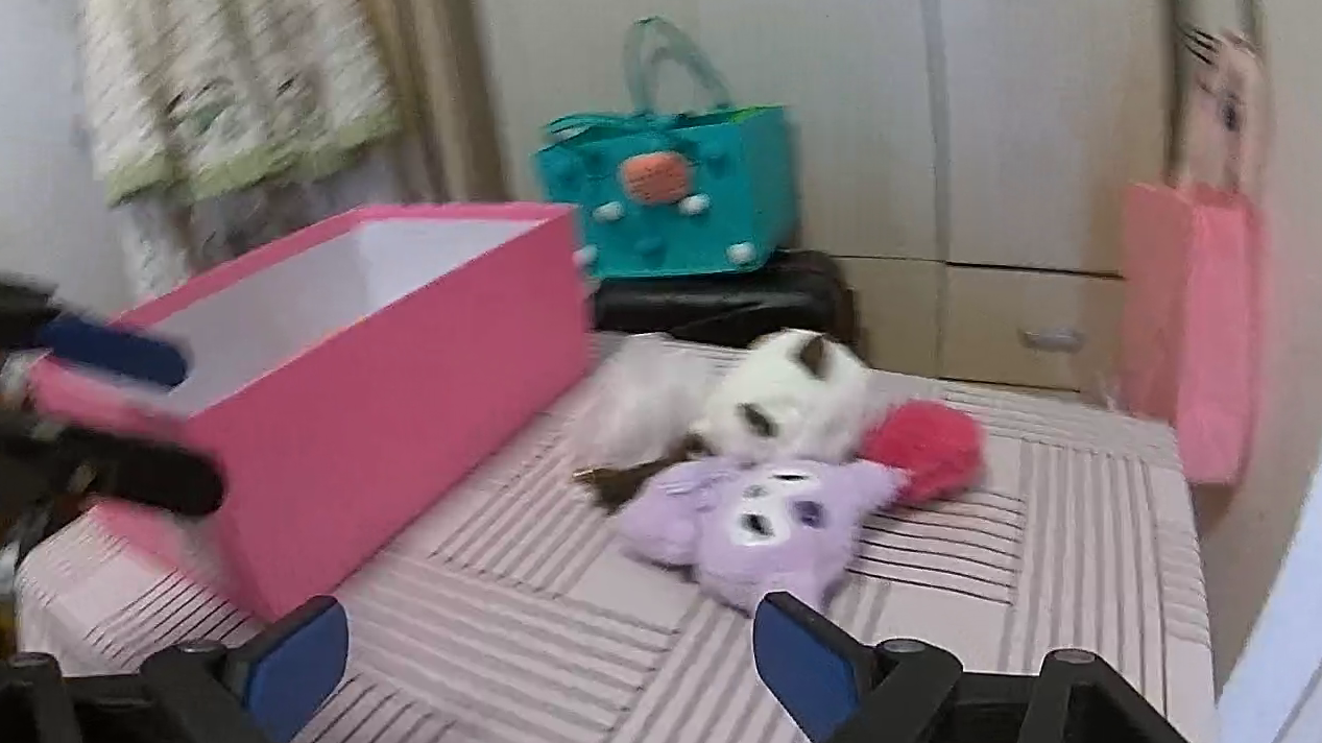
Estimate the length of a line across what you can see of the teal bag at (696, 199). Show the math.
Physical size ≈ 29.4 cm
Edges: (596, 113), (767, 259)
Size in the image = √((767 - 596)² + (259 - 113)²) = 225 px
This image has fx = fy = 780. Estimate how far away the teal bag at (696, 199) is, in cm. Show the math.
Distance from the camera = focal length · physical size / size in the image = 780 · 29.4 / 225 = 101.9 cm
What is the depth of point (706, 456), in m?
0.376
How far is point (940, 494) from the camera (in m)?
0.347
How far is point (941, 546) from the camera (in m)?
0.315
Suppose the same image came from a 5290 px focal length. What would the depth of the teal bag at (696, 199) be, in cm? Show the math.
Distance from the camera = focal length · physical size / size in the image = 5290 · 29.4 / 225 = 691.2 cm
